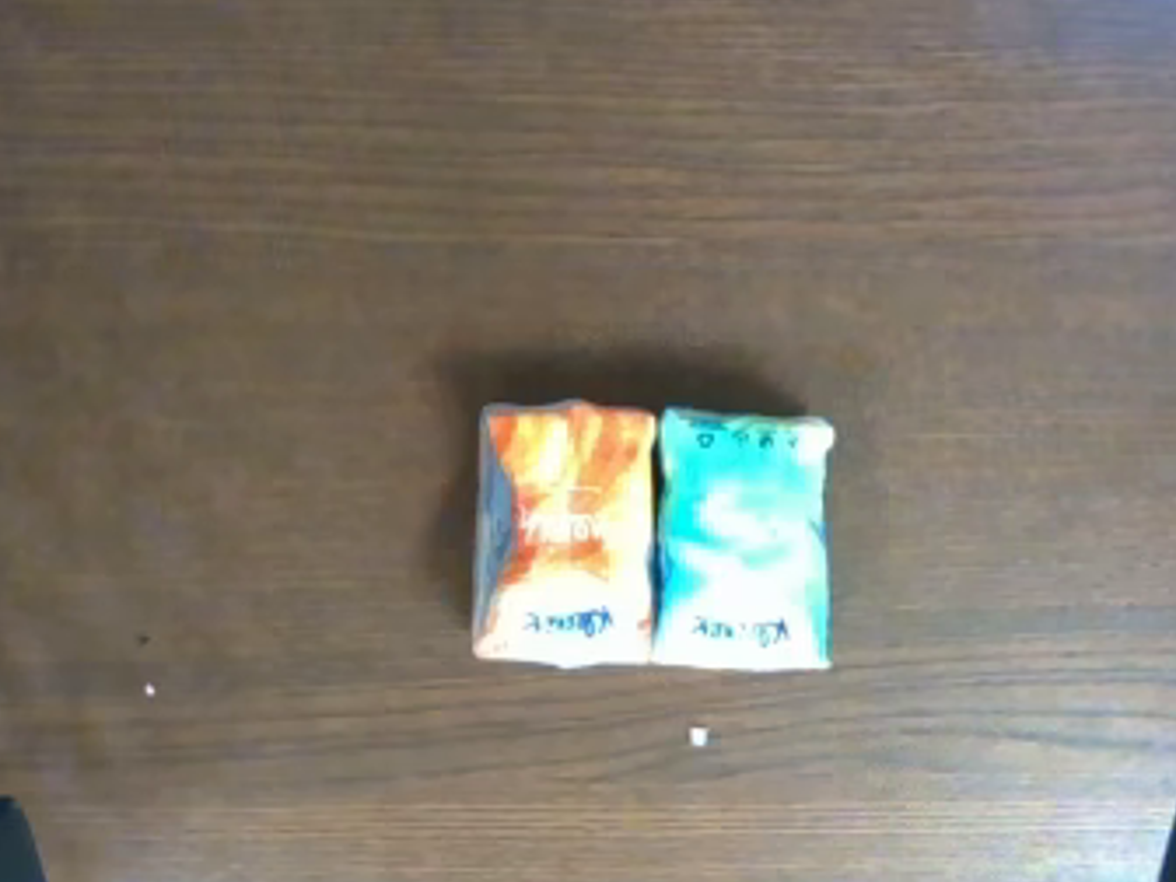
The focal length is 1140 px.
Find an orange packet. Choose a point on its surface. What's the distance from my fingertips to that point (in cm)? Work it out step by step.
Where the fingertips would meet: at (601, 856), depth ≈ 9.5 cm
Orange packet: at (565, 456), depth ≈ 32.8 cm
Ahead = object depth − fingertip depth = 32.8 − 9.5 = 23.3 cm
Right of the fingertips ≈ -1.3 cm
Down from the fingertips ≈ -3.3 cm
Straight-line distance = √(ahead² + right² + down²) = √(23.3² + (-1.3)² + (-3.3)²) = 23.6 cm
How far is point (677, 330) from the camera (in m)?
0.355
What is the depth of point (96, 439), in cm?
35.0
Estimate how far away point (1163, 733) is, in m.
0.368
